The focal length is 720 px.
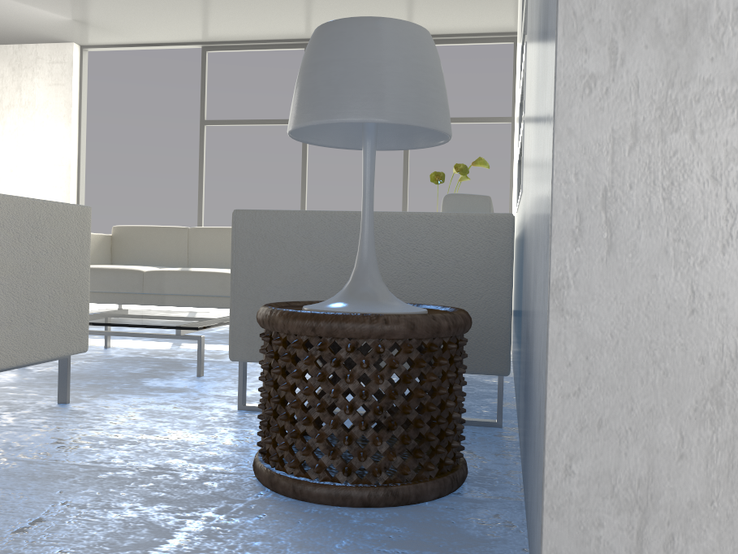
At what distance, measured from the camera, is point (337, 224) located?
2016 millimetres

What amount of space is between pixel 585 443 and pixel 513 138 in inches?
229

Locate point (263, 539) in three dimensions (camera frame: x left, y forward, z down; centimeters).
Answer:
(17, 116, 42)

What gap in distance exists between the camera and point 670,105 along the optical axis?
0.81 m

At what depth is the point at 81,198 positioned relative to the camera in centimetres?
714

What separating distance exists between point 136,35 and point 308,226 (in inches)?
216

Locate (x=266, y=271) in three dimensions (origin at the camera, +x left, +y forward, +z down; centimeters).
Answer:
(29, 206, -2)

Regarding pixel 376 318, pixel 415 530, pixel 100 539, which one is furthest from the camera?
pixel 376 318

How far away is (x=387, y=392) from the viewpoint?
4.36 ft

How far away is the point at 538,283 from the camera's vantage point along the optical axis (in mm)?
1074

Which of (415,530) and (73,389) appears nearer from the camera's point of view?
(415,530)

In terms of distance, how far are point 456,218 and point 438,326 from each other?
66 cm

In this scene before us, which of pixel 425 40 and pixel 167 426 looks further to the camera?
pixel 167 426

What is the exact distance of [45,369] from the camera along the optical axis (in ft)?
9.17

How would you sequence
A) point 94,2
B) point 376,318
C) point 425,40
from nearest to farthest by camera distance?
point 376,318 → point 425,40 → point 94,2

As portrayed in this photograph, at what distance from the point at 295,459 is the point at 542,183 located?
702 millimetres

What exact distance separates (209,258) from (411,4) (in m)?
2.62

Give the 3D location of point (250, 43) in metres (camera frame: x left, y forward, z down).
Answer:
(1.12, 6.76, -2.20)

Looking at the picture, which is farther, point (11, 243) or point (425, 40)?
point (11, 243)

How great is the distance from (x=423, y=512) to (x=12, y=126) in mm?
7100

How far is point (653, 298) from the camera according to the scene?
820 millimetres

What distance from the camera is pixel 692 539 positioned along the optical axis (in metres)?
0.82

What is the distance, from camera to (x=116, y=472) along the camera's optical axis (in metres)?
1.50
